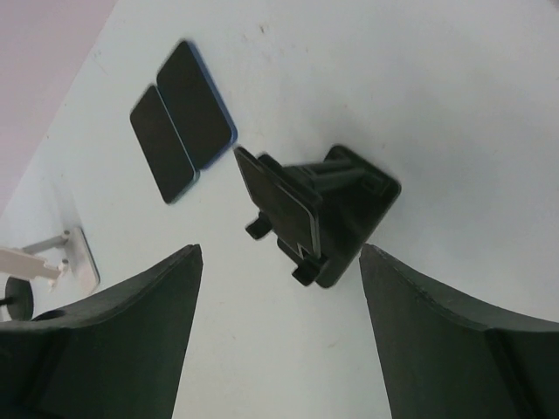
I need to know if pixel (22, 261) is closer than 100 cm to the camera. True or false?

true

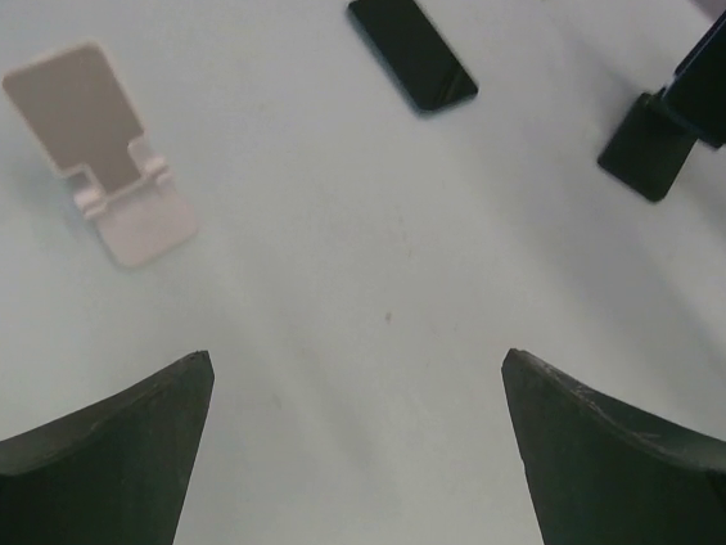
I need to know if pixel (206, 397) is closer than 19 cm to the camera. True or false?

true

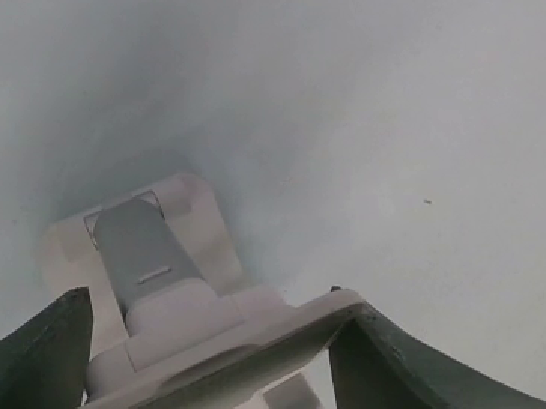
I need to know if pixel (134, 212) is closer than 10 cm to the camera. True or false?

false

